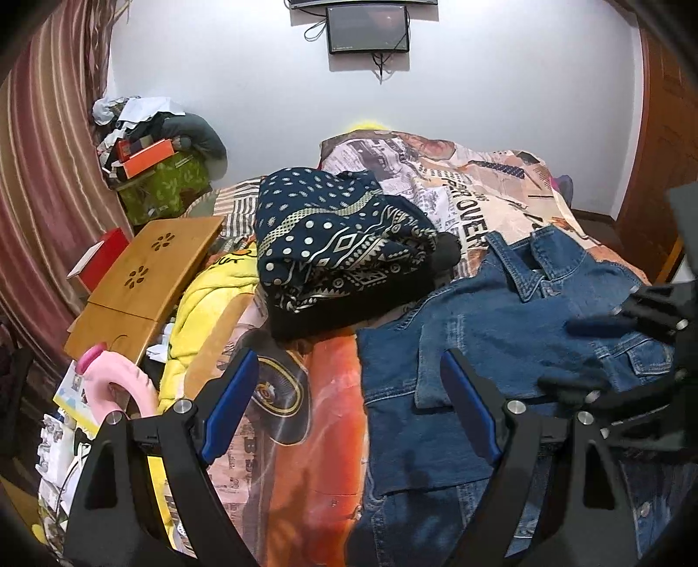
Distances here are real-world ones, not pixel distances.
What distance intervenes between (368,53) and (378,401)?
1479mm

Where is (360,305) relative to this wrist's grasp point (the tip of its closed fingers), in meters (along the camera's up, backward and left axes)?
(0.005, -0.201, -0.014)

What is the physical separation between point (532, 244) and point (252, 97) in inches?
59.59

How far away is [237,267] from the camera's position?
0.39 metres

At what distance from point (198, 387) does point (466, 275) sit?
1.258ft

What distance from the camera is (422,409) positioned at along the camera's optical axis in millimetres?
223

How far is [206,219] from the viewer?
0.67 m

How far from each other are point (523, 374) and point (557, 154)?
1.84m

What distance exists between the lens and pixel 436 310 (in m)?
0.32

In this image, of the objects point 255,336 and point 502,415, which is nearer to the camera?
point 502,415

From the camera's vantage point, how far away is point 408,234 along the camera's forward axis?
0.28 m

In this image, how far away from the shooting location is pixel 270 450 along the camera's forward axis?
253mm

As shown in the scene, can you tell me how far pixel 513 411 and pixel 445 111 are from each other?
1.56 metres

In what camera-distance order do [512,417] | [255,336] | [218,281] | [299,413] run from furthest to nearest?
[218,281], [255,336], [299,413], [512,417]

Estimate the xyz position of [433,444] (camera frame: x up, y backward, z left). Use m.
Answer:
(-0.137, -0.188, -0.071)

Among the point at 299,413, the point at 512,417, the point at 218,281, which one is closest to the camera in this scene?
the point at 512,417

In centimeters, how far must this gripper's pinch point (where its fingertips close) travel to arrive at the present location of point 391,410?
14.7

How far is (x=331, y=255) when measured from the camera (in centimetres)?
27.2

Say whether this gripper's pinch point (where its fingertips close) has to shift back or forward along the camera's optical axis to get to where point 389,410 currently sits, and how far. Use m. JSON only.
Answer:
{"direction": "forward", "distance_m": 0.109}

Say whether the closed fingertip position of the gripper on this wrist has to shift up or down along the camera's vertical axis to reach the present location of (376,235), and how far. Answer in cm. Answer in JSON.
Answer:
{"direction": "up", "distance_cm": 8.7}

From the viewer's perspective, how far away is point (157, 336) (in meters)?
0.42

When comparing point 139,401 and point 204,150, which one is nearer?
point 139,401

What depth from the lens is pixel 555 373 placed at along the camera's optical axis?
0.608 ft

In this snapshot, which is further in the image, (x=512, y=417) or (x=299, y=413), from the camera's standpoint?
(x=299, y=413)

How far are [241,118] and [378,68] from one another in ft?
2.65

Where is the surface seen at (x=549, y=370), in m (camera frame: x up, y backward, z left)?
(-0.084, -0.194, -0.191)

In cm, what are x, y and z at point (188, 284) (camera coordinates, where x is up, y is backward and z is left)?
(-0.5, -53.0, 36.5)
